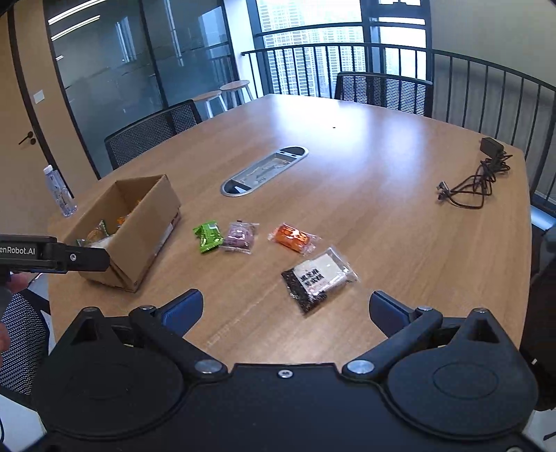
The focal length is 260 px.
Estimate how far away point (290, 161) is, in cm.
62.1
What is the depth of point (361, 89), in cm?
101.6
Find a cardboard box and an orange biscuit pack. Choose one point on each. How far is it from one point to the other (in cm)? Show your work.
Cardboard box: at (134, 247), depth ≈ 36.1 cm
Orange biscuit pack: at (298, 240), depth ≈ 39.3 cm
Offset across the image ≈ 25.8 cm
Depth offset = 39.3 − 36.1 = 3.2 cm
Total distance = √(offset across the image² + depth offset²) = √(25.8² + 3.2²) = 26.0 cm
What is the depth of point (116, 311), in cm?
34.6
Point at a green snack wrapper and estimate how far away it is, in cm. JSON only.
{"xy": [209, 234], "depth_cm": 42.5}
